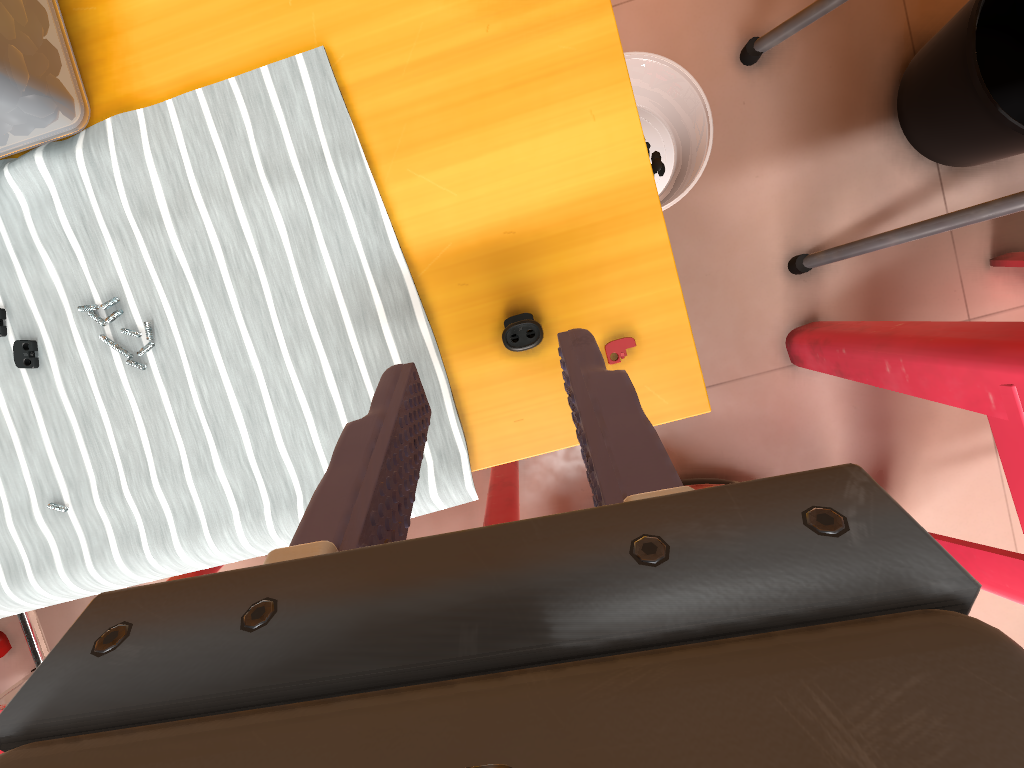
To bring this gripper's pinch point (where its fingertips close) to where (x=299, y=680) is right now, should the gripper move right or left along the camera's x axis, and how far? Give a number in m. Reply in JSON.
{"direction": "left", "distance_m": 0.017}

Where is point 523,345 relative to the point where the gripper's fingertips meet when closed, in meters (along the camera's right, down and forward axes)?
(0.013, -0.018, 0.107)

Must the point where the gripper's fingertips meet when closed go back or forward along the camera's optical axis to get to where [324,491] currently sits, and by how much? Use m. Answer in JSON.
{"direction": "back", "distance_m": 0.052}

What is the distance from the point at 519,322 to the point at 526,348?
15 mm

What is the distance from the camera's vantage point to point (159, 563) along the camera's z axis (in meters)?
0.294

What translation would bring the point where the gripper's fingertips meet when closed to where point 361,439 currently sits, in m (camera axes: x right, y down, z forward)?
(-0.030, 0.017, -0.038)

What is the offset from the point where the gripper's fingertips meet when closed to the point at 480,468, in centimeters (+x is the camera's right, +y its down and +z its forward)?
(-1.2, 5.2, 12.2)

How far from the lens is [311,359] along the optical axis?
0.273 metres

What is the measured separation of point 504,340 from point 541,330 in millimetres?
21

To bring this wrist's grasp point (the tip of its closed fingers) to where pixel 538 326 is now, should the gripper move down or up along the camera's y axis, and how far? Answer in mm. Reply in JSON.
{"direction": "up", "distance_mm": 28}

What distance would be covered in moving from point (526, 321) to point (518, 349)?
16mm

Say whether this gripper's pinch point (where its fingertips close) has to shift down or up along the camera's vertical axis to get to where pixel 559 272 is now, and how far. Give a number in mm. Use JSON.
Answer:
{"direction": "up", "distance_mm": 58}

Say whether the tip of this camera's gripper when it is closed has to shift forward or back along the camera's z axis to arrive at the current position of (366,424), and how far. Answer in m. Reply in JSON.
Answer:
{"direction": "back", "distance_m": 0.032}

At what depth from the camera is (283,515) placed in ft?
0.927

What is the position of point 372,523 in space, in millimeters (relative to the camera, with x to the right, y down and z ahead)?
(-28, 28, 95)

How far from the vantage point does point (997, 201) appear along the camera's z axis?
1.844 feet

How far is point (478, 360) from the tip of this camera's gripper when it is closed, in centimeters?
11.7

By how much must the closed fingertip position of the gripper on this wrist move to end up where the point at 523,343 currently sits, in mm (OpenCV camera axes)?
(13, -19, 107)

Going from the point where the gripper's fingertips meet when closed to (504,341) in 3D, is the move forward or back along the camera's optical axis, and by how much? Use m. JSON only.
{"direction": "forward", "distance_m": 0.106}

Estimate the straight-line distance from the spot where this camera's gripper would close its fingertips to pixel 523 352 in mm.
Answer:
116
